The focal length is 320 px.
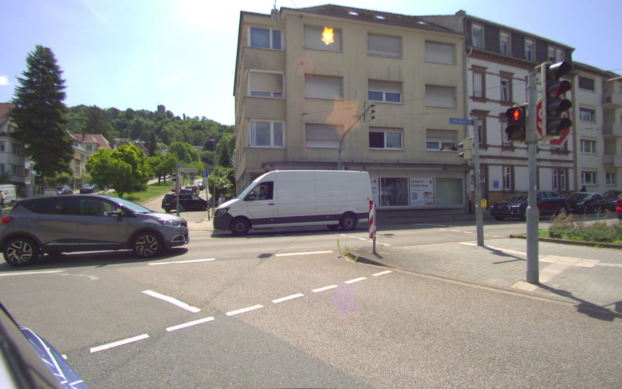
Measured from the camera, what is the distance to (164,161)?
242 feet

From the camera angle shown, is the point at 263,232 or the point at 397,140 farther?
the point at 397,140

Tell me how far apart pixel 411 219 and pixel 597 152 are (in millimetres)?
22850

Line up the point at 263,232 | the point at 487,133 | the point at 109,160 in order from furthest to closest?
1. the point at 109,160
2. the point at 487,133
3. the point at 263,232

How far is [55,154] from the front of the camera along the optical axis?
48.9 metres

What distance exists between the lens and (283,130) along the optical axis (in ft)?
65.7

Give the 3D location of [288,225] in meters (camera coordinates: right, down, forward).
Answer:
(-0.69, 1.25, 12.75)

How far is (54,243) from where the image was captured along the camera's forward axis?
288 inches

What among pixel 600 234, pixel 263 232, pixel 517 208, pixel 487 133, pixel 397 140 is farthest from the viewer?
pixel 487 133

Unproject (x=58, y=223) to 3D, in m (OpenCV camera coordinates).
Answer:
(-5.65, 0.67, 7.36)

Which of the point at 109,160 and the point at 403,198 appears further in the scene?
the point at 109,160

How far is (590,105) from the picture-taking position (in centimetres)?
2906

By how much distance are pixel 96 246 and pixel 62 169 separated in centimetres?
5160

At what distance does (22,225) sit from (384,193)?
12.0m

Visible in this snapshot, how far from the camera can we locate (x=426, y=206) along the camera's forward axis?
21112 millimetres

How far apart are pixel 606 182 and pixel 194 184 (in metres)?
38.6

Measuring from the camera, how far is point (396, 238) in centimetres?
1072

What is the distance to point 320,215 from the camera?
43.1ft

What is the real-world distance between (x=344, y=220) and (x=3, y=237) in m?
10.4

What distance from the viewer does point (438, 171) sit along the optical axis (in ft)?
70.7

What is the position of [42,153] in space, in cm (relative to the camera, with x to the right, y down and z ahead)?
(-3833, -566, 4706)

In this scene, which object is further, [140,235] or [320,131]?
[320,131]

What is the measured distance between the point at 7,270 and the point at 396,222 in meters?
16.0
